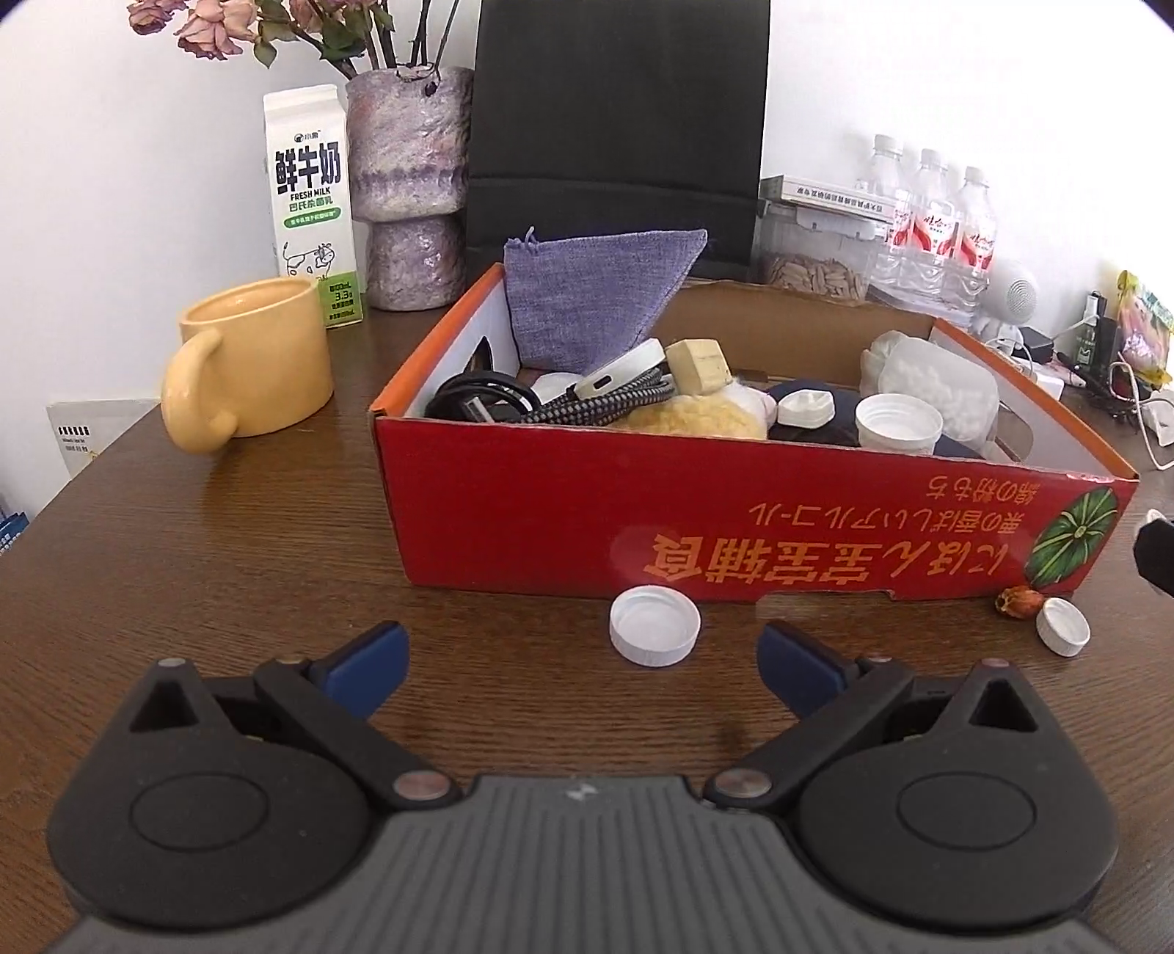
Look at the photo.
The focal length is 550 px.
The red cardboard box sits 0.169 meters from the camera.
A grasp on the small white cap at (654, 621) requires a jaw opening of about 0.030 meters.
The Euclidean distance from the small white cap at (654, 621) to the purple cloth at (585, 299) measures 0.212 meters.
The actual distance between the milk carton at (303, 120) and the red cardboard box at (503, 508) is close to 0.420 meters.
